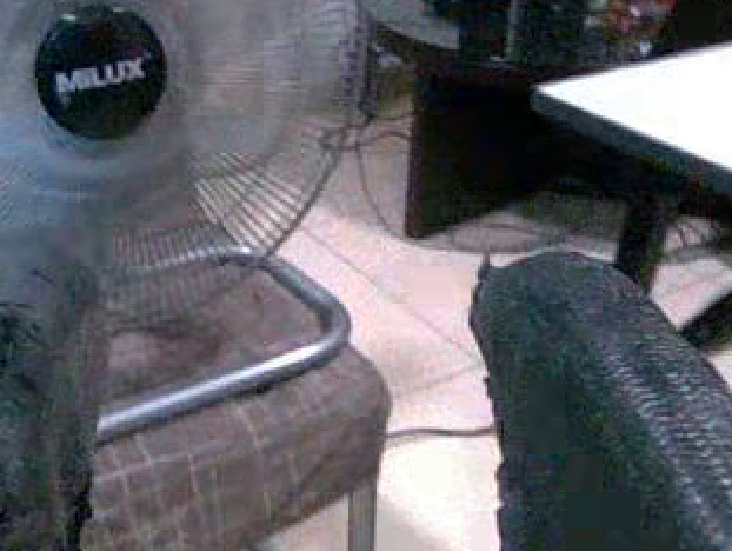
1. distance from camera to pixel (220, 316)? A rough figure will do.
83 centimetres or so.
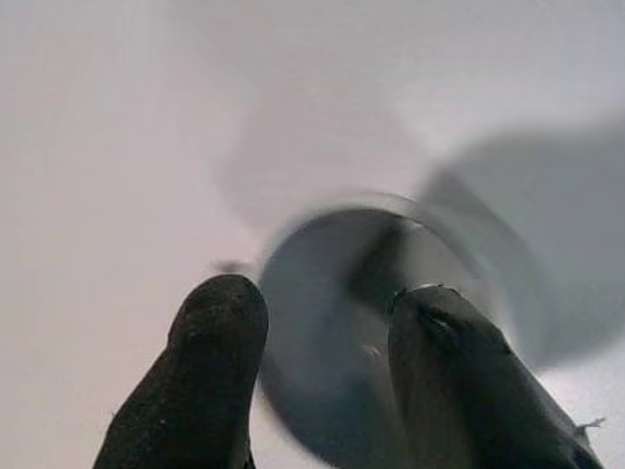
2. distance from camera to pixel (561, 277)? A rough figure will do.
20 centimetres or so.
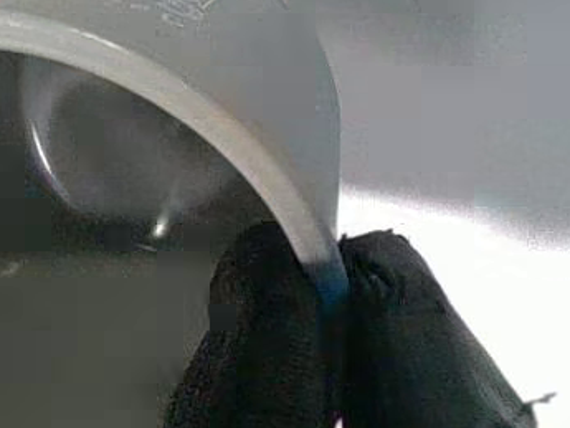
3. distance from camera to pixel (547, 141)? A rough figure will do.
18 centimetres or so.
